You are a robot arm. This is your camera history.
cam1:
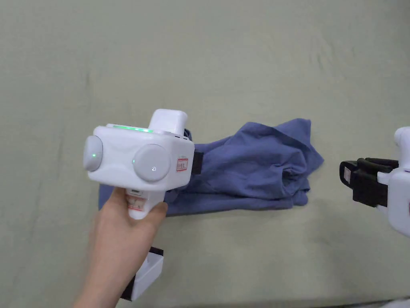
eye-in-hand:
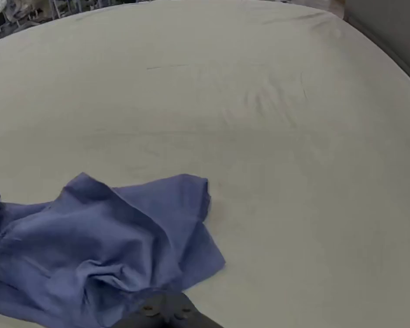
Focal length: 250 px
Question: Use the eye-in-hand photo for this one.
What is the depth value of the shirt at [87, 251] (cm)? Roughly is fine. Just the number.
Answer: 20

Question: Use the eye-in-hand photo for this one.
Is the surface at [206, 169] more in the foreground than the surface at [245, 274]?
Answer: No.

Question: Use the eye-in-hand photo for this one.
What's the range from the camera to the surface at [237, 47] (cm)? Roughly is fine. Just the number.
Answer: 59

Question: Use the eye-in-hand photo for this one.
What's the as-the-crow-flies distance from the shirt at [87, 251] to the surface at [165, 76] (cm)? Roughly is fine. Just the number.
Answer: 39

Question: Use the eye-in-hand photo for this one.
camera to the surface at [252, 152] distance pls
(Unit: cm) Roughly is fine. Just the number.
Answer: 34

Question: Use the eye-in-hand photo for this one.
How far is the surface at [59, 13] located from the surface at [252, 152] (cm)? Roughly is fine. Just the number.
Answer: 436

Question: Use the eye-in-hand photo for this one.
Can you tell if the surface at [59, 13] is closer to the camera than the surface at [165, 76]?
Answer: No.

